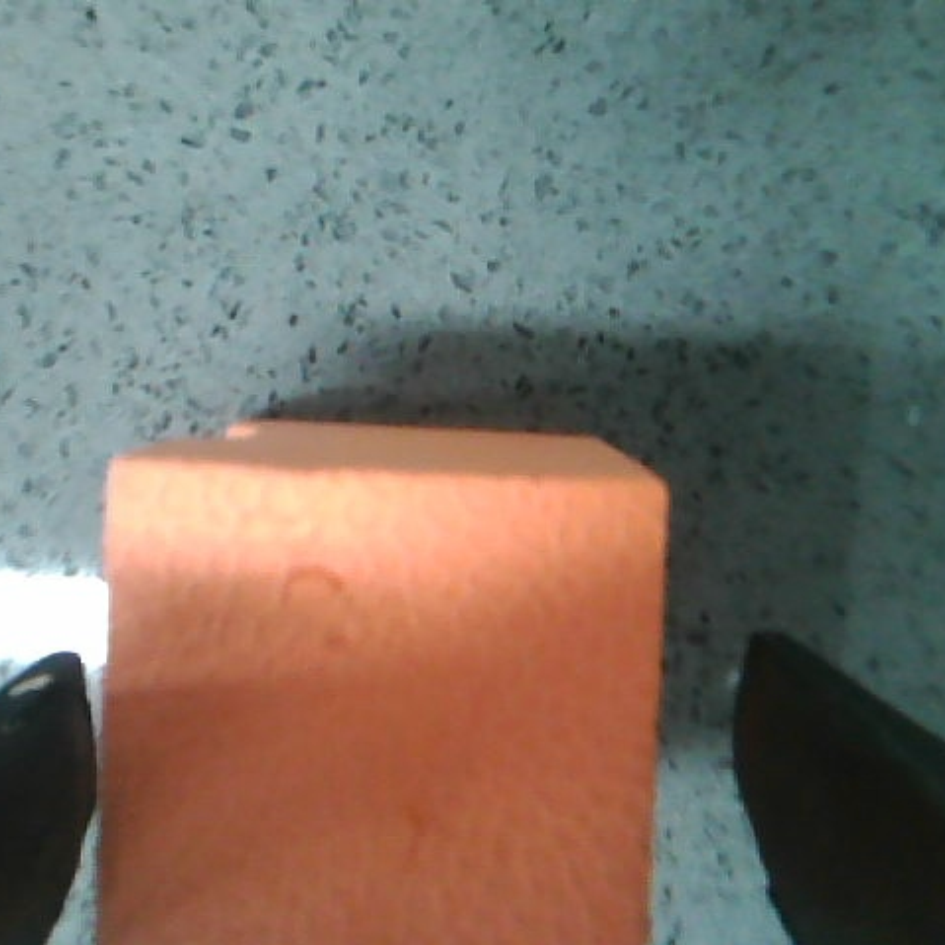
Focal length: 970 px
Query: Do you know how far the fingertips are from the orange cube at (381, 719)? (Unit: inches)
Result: 0.5in
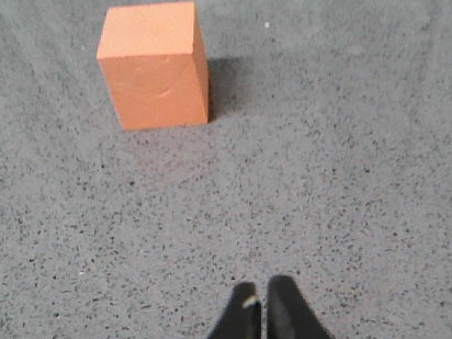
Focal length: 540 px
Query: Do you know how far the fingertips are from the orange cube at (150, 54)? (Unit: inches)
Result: 9.9in
